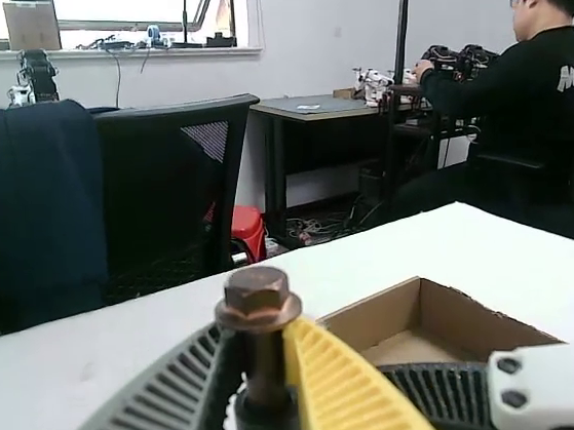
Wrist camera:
> Between the surface at (x=314, y=386) and the surface at (x=136, y=82), what's the distance? Give it in centimetres.
243 cm
> Please tell me the depth of the surface at (x=310, y=101) as seen from the camera. Give it in centimetres.
264 cm
> Which one is more distant from the lens: the surface at (x=179, y=392) or the surface at (x=389, y=118)?
the surface at (x=389, y=118)
> Depth to the surface at (x=136, y=82), please. Give it in centimetres.
230 cm
